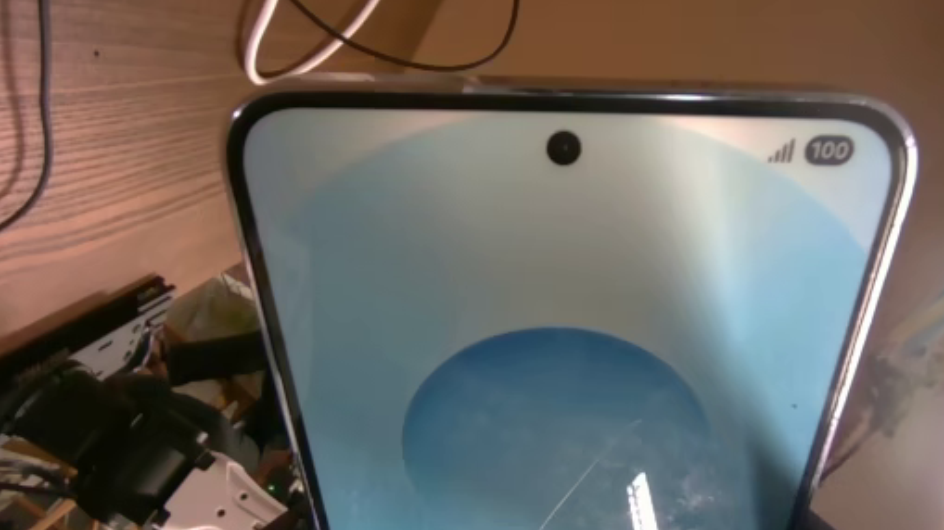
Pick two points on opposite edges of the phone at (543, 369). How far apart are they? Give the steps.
Real size ≈ 7.0 cm
Edge pixels: (273, 369), (852, 369)
Size in the image = 852 − 273 = 579 px
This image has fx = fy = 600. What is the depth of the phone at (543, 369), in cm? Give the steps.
Depth = focal length × real size / size in the image = 600 × 7.0 / 579 = 7.3 cm
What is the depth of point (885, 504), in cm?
233.1
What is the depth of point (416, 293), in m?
0.07
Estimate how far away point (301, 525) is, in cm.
8.1
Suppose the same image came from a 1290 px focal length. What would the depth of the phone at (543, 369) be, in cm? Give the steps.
Depth = focal length × real size / size in the image = 1290 × 7.0 / 579 = 15.6 cm
